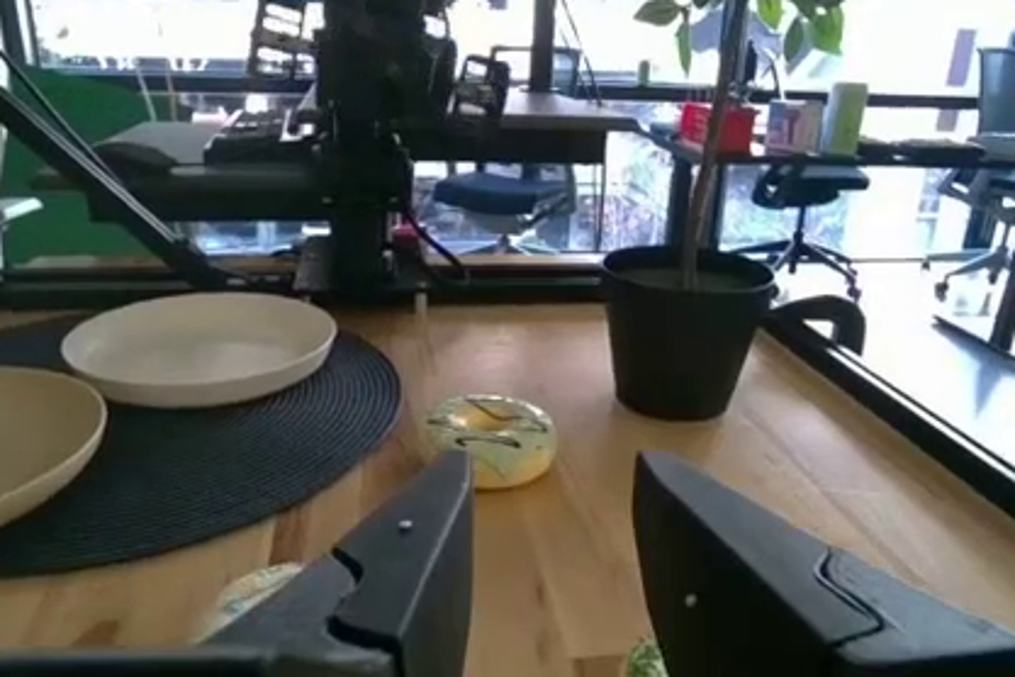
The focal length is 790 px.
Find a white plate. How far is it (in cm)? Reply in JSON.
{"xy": [188, 351], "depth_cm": 61.7}
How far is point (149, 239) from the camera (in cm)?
70.4
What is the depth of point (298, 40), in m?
0.535
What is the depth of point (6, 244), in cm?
185.1
